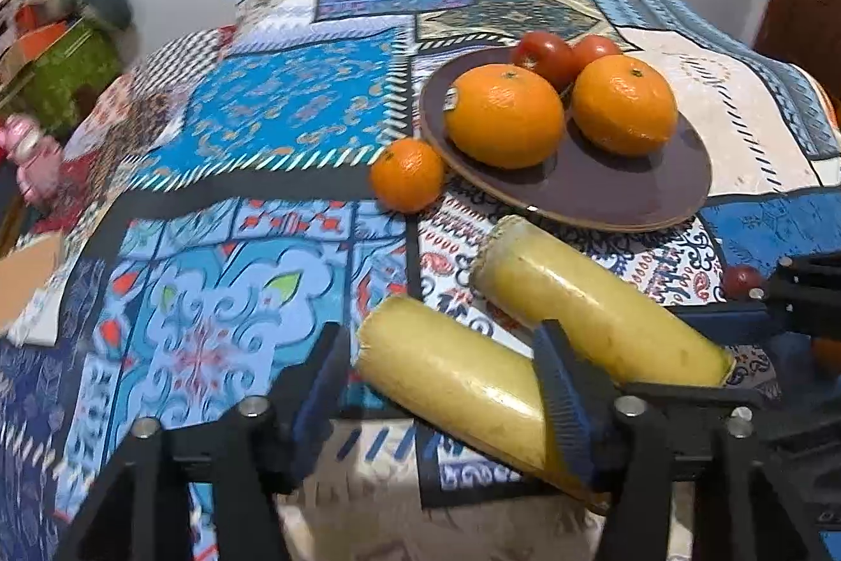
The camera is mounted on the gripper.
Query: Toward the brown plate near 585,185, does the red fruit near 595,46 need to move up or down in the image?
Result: down
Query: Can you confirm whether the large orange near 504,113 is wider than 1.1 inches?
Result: Yes.
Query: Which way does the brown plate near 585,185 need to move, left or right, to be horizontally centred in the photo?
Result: left
